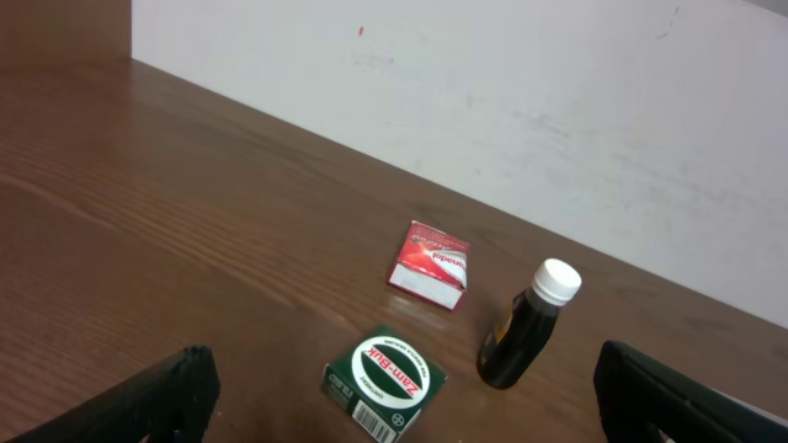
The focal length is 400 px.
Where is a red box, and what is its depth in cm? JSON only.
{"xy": [431, 268], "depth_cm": 37.0}
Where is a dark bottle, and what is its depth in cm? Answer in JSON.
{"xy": [512, 345], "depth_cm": 30.1}
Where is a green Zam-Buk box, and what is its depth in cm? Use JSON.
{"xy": [382, 382], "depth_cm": 25.7}
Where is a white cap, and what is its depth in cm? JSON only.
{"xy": [557, 277], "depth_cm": 27.7}
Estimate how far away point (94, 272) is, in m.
0.286
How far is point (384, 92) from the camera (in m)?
0.563
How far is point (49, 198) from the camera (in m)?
0.331
